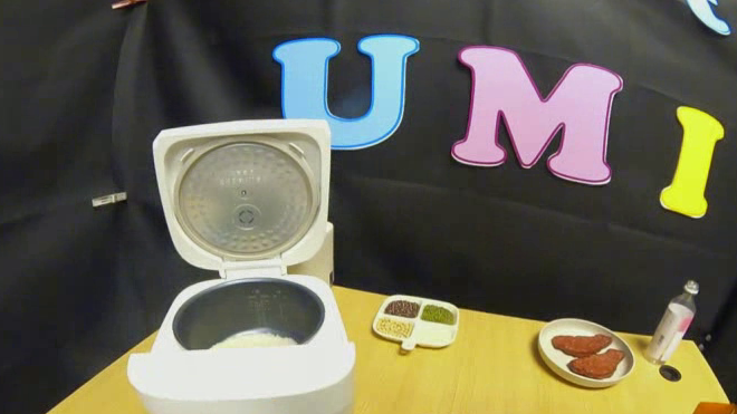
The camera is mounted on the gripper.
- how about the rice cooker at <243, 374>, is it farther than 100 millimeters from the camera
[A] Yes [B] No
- A
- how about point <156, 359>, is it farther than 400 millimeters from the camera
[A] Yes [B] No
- B
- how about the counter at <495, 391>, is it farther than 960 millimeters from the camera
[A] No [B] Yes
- A
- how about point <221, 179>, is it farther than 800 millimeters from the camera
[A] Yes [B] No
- B
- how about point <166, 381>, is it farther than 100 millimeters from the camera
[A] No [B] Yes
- B
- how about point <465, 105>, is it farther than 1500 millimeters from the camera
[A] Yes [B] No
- B
